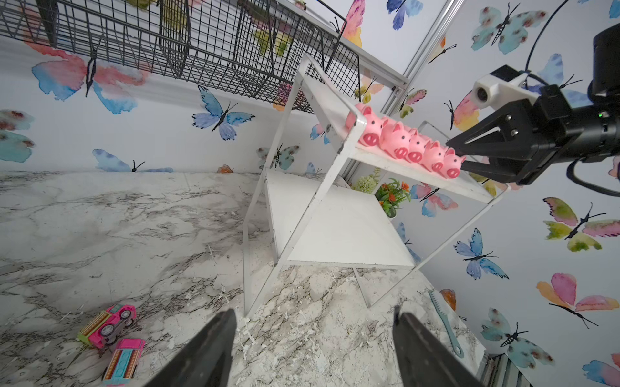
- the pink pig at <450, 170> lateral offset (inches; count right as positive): +6.5
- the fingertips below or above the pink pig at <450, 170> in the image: below
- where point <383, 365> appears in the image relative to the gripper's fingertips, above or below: below
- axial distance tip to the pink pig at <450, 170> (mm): 182
